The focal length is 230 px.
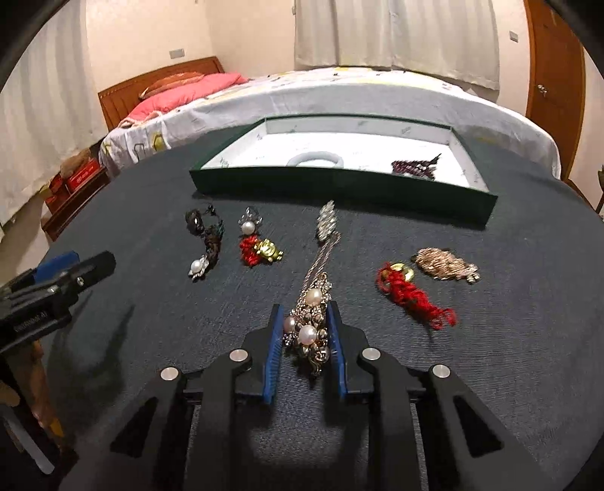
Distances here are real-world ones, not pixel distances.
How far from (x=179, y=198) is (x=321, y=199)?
191mm

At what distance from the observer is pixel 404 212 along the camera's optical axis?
19.3 centimetres

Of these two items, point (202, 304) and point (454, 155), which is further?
point (454, 155)

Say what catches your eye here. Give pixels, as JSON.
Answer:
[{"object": "pearl necklace", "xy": [312, 321]}]

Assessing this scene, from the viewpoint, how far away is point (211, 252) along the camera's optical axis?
178mm

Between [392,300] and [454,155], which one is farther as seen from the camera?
[454,155]

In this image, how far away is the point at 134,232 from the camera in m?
0.235

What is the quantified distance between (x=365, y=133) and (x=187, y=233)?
0.308m

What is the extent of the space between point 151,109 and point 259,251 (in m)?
1.369

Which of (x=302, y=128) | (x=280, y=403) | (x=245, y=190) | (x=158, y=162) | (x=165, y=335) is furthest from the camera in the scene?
(x=158, y=162)

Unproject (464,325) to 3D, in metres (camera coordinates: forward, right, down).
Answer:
(0.115, 0.100, 0.044)

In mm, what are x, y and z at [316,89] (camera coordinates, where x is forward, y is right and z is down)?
(489, 31, -425)

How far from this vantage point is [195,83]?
1076 mm

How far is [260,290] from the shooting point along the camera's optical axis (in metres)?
0.156

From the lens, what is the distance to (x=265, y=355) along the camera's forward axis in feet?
0.253

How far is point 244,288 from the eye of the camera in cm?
15.8

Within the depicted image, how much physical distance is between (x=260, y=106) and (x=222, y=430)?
0.706 metres

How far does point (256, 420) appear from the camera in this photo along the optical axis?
97mm
